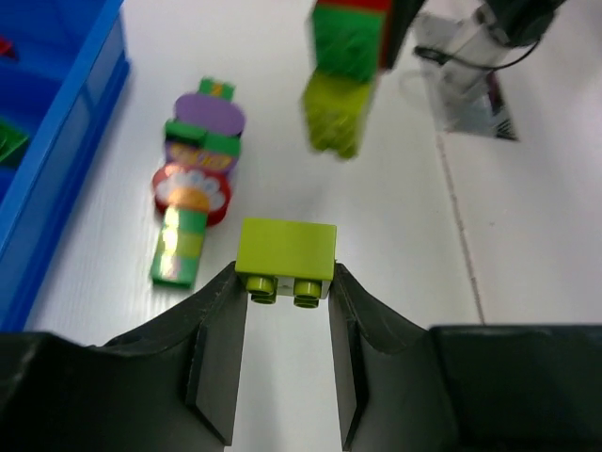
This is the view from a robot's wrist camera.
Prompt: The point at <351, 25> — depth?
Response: That's 157 millimeters.

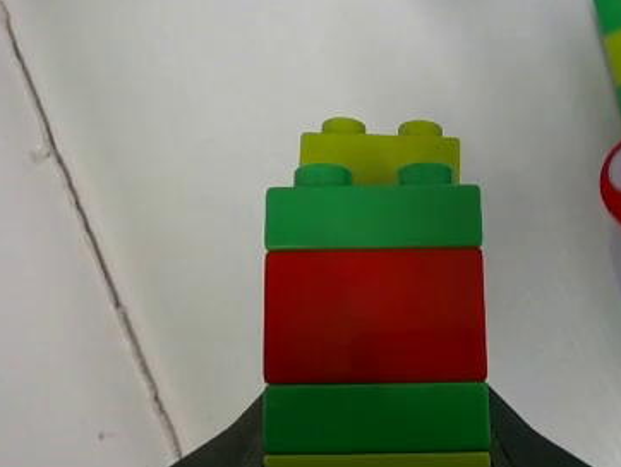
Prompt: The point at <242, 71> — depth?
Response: That's 357 millimeters.

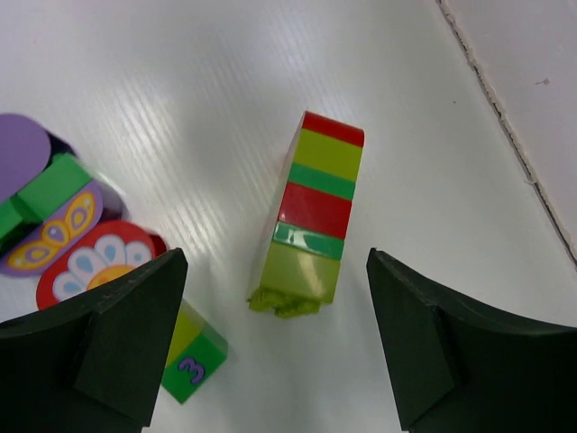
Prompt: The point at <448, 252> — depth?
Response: That's 236 millimeters.

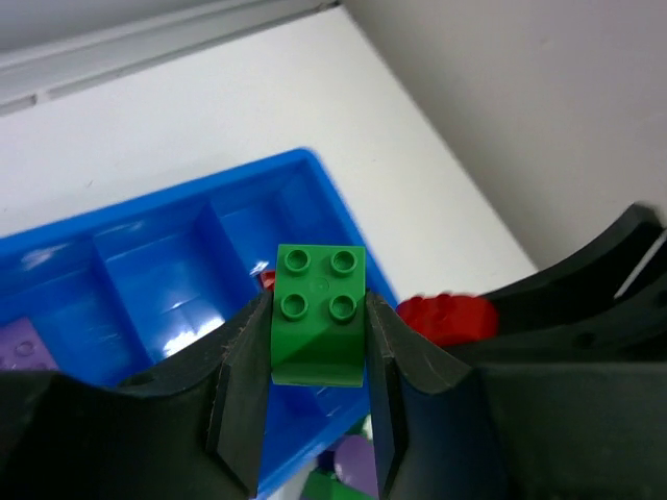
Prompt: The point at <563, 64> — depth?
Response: That's 476 millimeters.

